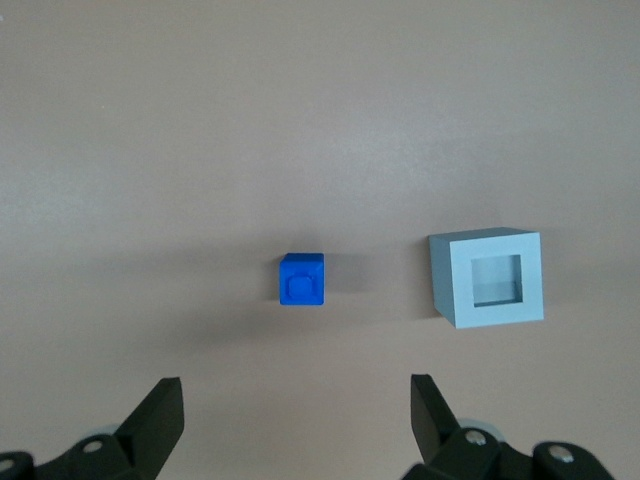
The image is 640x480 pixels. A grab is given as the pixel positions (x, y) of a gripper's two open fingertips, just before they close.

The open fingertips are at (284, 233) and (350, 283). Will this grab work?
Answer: No

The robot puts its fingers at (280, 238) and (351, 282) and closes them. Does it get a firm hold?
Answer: No

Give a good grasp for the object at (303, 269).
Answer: [[272, 280], [331, 280]]

